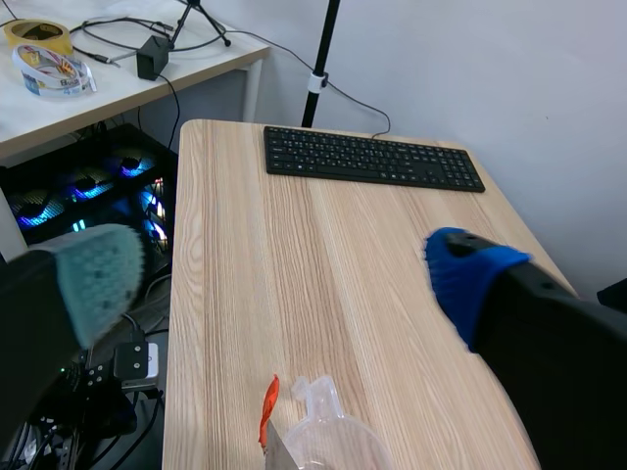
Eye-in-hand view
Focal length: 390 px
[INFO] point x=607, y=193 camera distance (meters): 0.719
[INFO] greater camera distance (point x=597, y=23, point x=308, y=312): point x=597, y=23
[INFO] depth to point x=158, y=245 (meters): 1.145
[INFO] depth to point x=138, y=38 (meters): 0.823
